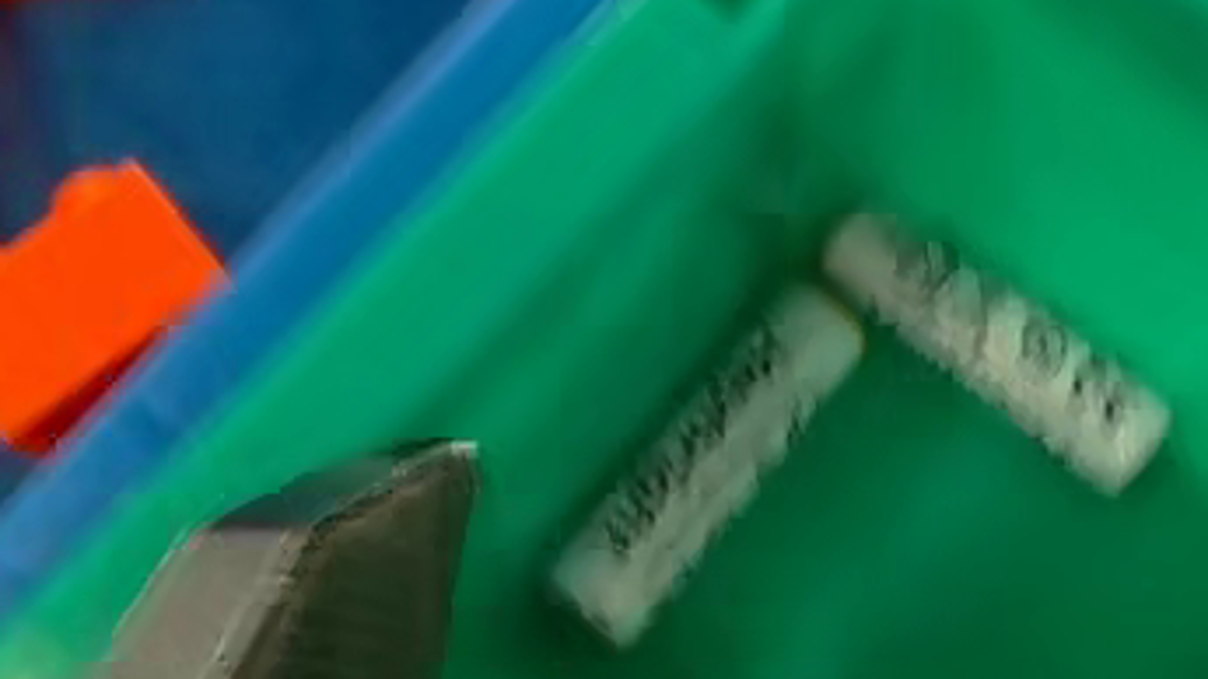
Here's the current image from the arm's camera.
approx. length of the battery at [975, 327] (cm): 5.0
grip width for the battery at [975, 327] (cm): 1.4
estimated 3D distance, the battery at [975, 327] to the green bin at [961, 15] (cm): 5.1
